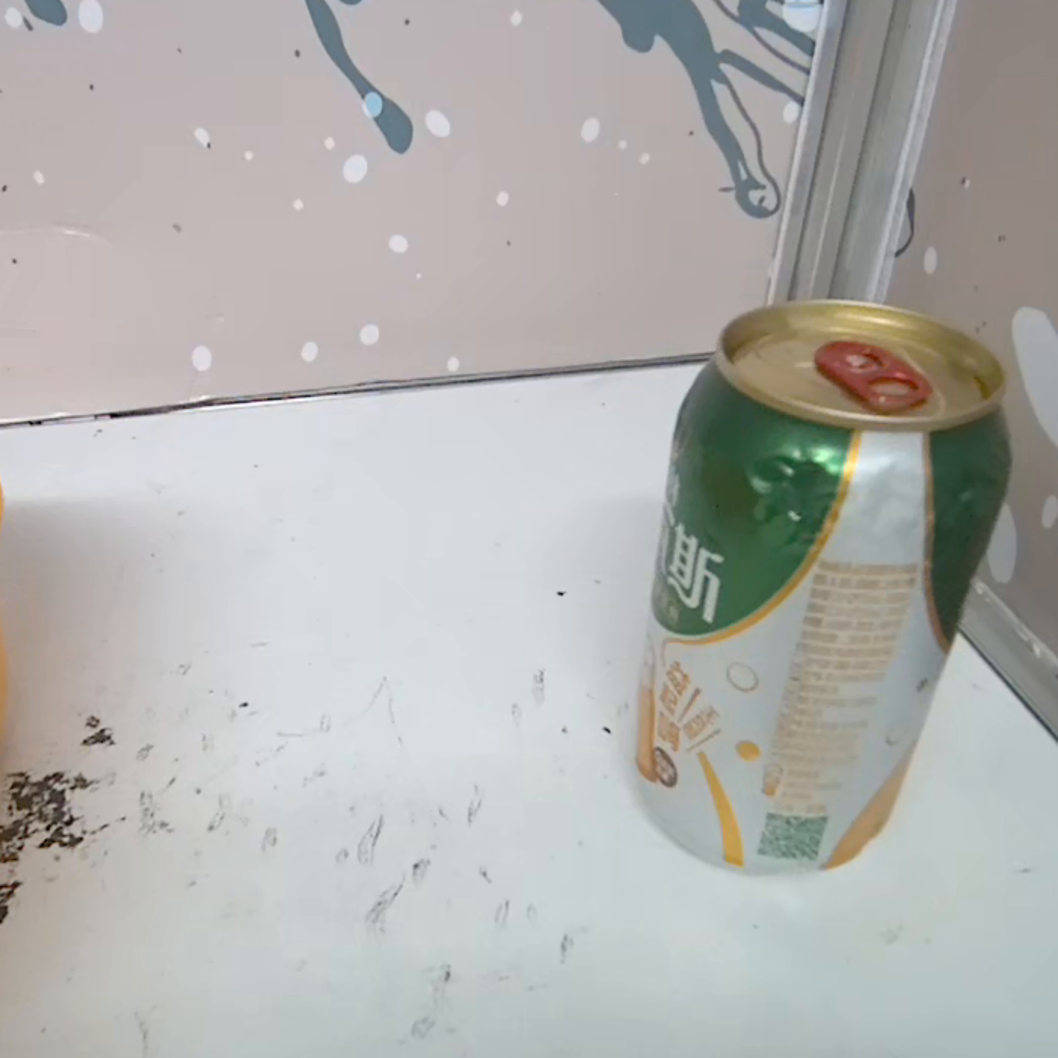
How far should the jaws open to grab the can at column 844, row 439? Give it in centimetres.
6.0
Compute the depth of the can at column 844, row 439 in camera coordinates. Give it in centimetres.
18.3
